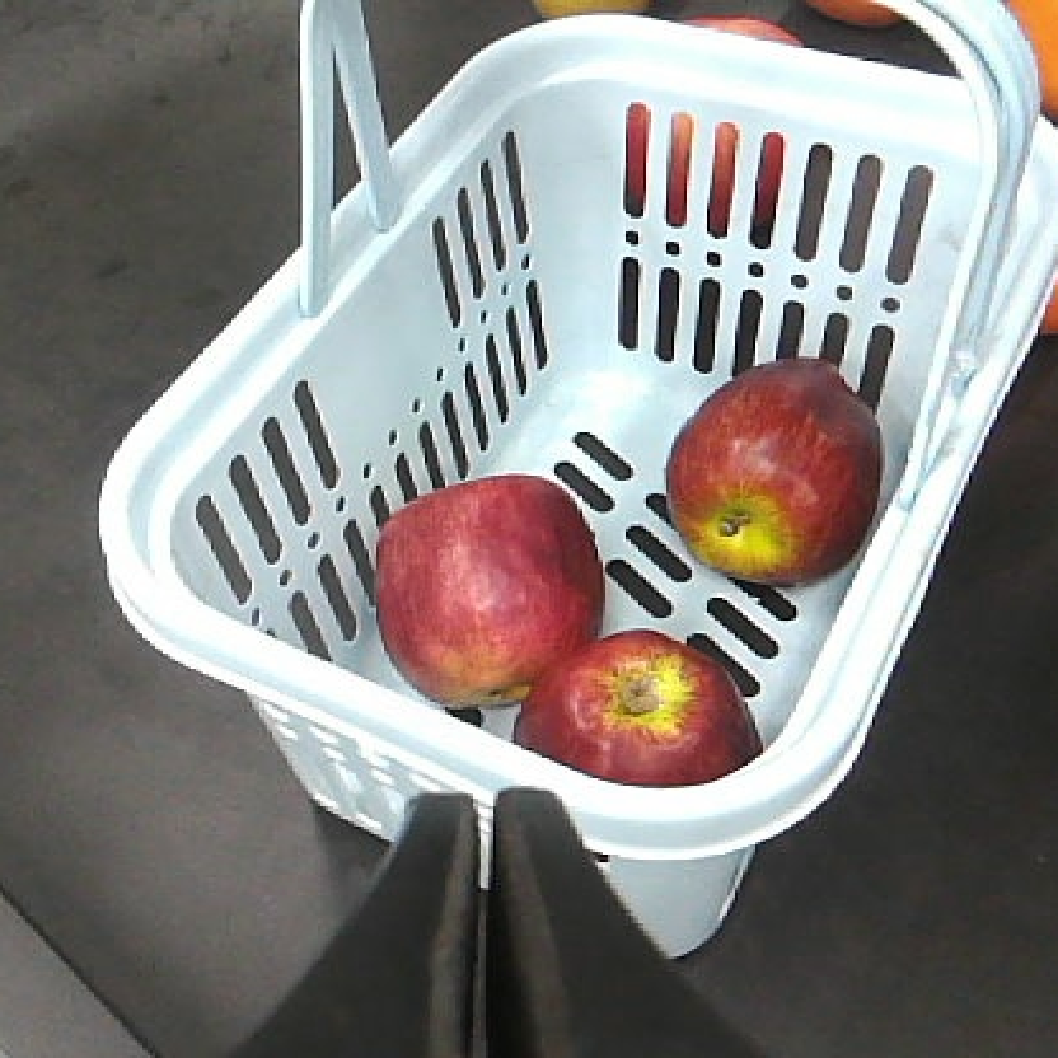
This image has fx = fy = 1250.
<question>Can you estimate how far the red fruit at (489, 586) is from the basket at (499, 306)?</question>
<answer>11.8 cm.</answer>
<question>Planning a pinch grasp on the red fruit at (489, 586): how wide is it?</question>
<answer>7.3 cm.</answer>
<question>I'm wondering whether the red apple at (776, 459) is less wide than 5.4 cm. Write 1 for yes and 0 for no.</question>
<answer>0</answer>
